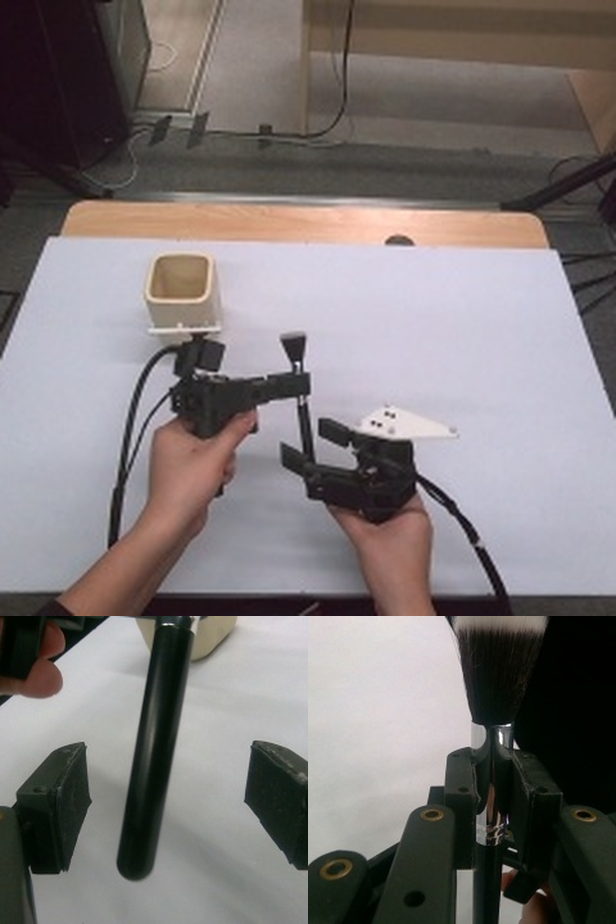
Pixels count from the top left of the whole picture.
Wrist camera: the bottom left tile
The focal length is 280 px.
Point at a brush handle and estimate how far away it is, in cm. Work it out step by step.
Position in the image: (153, 756)
Edge pixels: (136, 743), (174, 750)
Size in pixels = √((174 - 136)² + (750 - 743)²) = 39 px
True size ≈ 1.1 cm
Distance from the camera = focal length × true size / size in pixels = 280 × 1.1 / 39 = 7.9 cm
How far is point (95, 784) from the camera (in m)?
0.229
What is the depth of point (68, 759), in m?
0.089
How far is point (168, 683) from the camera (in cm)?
7.7
